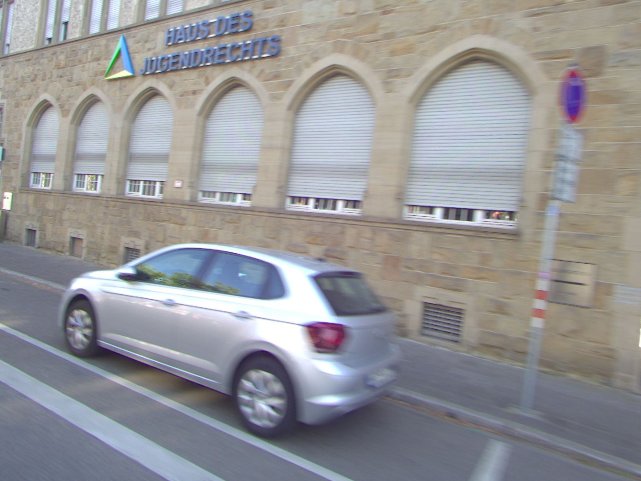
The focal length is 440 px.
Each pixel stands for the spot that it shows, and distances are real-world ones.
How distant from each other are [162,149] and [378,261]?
22.6 ft

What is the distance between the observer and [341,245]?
8.31m

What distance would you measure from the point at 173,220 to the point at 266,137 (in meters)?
3.19

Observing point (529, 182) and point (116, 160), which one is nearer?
point (529, 182)

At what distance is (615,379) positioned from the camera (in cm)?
612

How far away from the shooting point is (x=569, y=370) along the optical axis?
6356 mm

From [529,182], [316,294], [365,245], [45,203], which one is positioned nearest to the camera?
[316,294]

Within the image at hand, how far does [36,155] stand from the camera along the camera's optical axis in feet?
48.2

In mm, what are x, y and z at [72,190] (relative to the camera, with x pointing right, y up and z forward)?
(-7747, 1496, 13479)

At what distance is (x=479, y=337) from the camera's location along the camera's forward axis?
6976 millimetres

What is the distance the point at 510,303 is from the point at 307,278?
4452mm

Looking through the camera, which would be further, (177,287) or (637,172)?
(637,172)

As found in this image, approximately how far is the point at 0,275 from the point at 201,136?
5.41 m

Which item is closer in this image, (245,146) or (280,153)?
(280,153)

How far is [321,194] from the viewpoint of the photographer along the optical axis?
8.93 meters

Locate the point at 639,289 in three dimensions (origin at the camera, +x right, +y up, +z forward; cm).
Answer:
(432, -63, 603)

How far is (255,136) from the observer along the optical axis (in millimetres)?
9937

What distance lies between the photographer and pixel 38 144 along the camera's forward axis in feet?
48.2

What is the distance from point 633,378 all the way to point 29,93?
1789 centimetres

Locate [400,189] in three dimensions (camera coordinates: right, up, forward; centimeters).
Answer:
(143, 87, 786)

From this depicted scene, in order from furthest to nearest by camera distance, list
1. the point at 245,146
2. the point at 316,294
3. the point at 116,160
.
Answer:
the point at 116,160 → the point at 245,146 → the point at 316,294

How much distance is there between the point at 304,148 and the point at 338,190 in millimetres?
1236

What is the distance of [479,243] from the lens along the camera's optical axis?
23.3 feet
